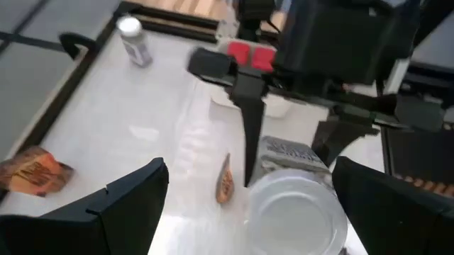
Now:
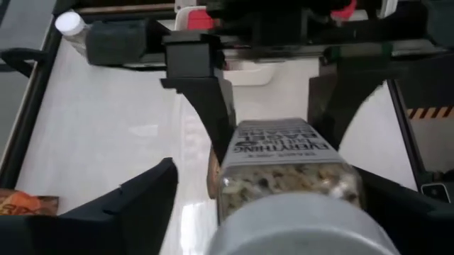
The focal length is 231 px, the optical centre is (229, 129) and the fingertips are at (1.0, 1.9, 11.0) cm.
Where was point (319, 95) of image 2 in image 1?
[323, 133]
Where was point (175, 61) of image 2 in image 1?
[240, 84]
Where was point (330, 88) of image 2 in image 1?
[331, 129]
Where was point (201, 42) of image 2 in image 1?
[261, 78]
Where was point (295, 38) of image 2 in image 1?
[318, 93]
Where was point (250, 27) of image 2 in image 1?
[292, 78]
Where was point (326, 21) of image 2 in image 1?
[339, 89]
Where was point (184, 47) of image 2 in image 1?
[250, 78]
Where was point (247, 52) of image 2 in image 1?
[283, 91]
